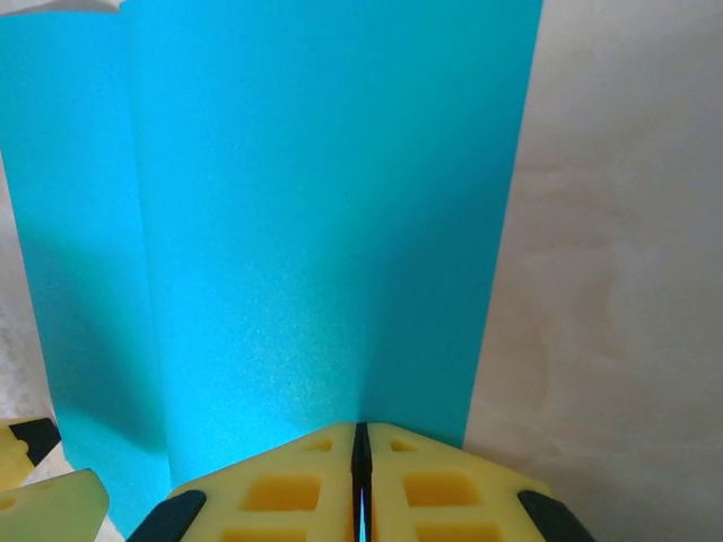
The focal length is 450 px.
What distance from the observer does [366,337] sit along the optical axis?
0.278 ft

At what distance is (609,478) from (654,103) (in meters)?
0.053

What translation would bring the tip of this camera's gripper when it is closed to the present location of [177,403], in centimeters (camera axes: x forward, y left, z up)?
(4.1, 5.6, -0.4)

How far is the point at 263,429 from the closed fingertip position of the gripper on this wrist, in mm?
32

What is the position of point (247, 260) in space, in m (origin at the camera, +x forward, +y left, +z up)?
(0.099, 0.025, 0.003)

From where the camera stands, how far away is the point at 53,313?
17.7 centimetres

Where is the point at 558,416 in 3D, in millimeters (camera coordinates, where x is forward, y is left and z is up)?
(68, -31, -22)

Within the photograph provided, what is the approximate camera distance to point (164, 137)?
10.4 centimetres

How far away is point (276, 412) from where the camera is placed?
4.22 inches

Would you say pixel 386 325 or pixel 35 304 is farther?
pixel 35 304

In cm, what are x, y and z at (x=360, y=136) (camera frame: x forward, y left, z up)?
(7.5, 0.0, 2.3)

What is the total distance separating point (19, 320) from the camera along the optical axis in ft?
0.678

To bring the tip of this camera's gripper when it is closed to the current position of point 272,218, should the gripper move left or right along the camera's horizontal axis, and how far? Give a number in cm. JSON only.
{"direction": "left", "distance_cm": 1.9}

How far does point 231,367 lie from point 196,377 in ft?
0.060

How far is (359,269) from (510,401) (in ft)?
0.112

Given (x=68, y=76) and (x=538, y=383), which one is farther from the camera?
(x=68, y=76)

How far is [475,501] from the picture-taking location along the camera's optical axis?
6.5 cm

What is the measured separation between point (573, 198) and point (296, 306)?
0.057 metres

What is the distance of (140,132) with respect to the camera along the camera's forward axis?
10.9 cm

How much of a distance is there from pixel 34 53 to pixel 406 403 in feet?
0.474

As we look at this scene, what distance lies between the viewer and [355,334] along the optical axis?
86mm

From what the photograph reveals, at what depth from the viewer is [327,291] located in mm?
88

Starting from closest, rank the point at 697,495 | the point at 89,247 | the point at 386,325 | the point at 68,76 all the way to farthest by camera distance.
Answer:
the point at 697,495 < the point at 386,325 < the point at 68,76 < the point at 89,247

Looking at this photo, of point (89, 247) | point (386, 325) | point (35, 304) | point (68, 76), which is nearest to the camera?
point (386, 325)

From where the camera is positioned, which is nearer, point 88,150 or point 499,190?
point 499,190

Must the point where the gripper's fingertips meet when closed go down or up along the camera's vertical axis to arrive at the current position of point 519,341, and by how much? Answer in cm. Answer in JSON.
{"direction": "up", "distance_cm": 2.5}
